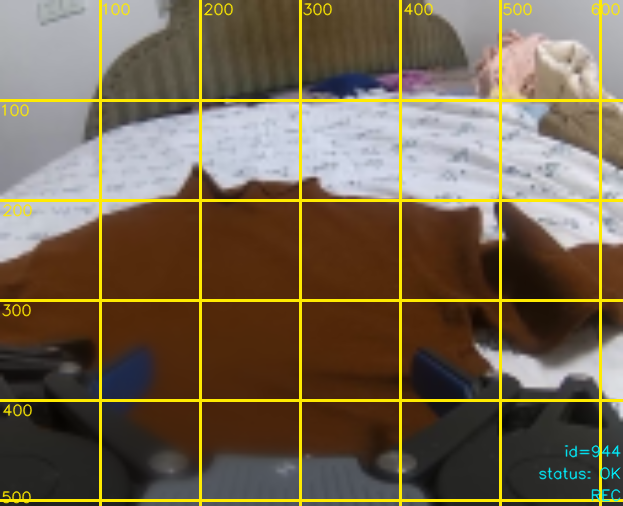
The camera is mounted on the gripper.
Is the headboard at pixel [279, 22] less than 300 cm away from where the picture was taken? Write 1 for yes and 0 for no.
1
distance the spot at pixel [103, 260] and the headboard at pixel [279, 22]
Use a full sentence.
The distance of the spot at pixel [103, 260] from the headboard at pixel [279, 22] is about 144 cm.
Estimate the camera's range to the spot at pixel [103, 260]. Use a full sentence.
The camera sees the spot at pixel [103, 260] at a depth of 33 cm.
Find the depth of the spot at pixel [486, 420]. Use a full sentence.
Looking through the camera, the spot at pixel [486, 420] is about 7 cm away.
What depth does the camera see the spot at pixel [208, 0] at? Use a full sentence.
The spot at pixel [208, 0] sits 120 cm from the camera.
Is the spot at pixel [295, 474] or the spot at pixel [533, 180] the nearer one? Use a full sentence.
Between the spot at pixel [295, 474] and the spot at pixel [533, 180], the one closer to the camera is the spot at pixel [295, 474].
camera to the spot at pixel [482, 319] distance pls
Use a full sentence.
From the look of it, the spot at pixel [482, 319] is 22 cm from the camera.
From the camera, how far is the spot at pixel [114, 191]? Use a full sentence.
From the viewpoint of this photo, the spot at pixel [114, 191] is 50 cm away.
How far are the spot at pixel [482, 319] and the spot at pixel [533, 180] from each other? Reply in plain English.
Straight-line distance, the spot at pixel [482, 319] to the spot at pixel [533, 180]: 25 cm.
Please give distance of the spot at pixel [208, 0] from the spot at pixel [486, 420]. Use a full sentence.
The spot at pixel [208, 0] and the spot at pixel [486, 420] sit about 156 cm from each other.
